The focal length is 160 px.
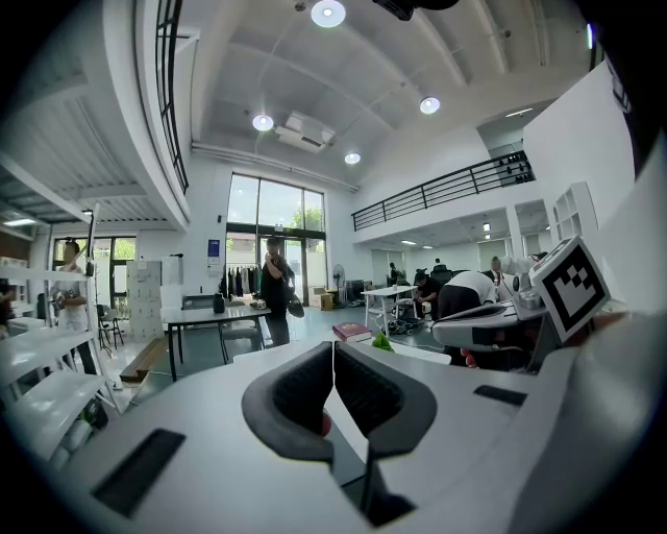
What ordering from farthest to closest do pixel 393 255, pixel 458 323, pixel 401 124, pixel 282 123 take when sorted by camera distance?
pixel 393 255 > pixel 401 124 > pixel 282 123 > pixel 458 323

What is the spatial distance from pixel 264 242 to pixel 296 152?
11.754 feet

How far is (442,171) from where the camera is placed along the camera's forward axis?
3763mm

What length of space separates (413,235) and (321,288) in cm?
398.1

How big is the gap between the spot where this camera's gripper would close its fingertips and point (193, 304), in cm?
468.3

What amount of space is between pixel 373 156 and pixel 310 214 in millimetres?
3635

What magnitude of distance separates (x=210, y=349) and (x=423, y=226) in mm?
6123

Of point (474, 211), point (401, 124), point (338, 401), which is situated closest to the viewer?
point (338, 401)

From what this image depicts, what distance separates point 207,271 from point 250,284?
121.8 centimetres

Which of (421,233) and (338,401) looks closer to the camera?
(338,401)

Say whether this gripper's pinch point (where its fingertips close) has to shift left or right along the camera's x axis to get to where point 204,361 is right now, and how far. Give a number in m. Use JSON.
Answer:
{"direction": "left", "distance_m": 1.860}

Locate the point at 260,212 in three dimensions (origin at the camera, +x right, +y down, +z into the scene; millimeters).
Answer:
(-2380, -1678, 4890)

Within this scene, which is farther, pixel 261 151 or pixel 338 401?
pixel 261 151

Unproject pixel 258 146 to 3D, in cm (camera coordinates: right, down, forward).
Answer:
(-242.2, -388.5, 432.5)

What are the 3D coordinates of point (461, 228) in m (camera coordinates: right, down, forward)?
(4.374, -1.134, 4.407)

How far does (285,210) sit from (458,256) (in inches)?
285.68

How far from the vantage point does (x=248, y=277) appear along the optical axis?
13.455ft

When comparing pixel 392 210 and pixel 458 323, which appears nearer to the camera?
pixel 458 323

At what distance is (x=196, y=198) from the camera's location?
3.514 metres

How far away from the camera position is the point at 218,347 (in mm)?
2210

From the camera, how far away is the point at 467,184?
3.254 metres

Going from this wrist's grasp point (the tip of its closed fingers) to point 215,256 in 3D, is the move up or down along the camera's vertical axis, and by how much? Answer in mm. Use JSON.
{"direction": "up", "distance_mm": 229}

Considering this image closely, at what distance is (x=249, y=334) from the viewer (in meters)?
1.851

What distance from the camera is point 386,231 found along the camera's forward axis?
18.176 feet

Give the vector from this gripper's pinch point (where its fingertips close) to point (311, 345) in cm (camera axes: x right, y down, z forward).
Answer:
(-12.0, 40.5, 69.8)

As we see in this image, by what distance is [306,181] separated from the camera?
5763 mm

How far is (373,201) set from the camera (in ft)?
19.684
